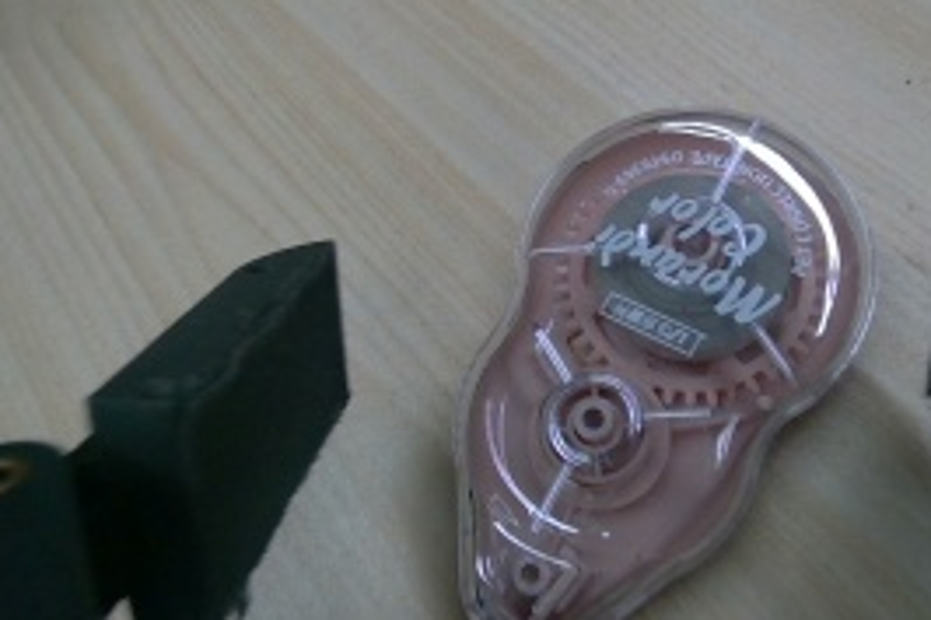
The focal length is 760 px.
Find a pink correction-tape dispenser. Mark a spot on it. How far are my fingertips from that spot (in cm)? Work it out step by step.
Where the fingertips would meet: pixel (632, 275), depth ≈ 11.2 cm
Pink correction-tape dispenser: pixel (656, 380), depth ≈ 10.4 cm
Ahead = object depth − fingertip depth = 10.4 − 11.2 = -0.8 cm
Right of the fingertips ≈ 0.3 cm
Down from the fingertips ≈ 1.4 cm
Distance = √(ahead² + right² + down²) = √((-0.8)² + 0.3² + 1.4²) = 1.6 cm
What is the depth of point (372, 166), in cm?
14.3
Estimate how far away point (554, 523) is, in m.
0.098
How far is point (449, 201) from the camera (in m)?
0.137
